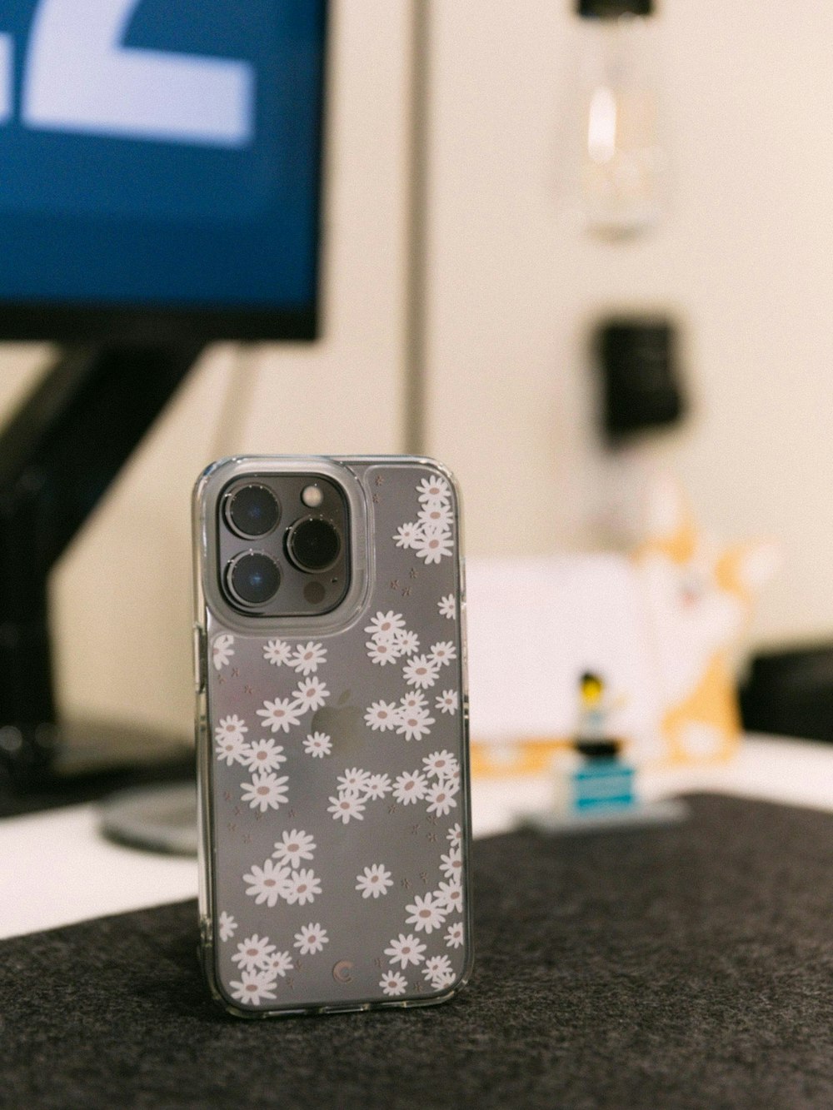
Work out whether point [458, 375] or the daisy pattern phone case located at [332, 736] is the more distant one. point [458, 375]
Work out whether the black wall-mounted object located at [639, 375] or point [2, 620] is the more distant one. black wall-mounted object located at [639, 375]
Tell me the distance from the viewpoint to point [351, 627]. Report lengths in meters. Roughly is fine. 0.63
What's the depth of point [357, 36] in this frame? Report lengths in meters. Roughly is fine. 1.03
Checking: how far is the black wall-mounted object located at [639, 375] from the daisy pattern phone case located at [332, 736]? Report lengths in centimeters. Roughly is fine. 54
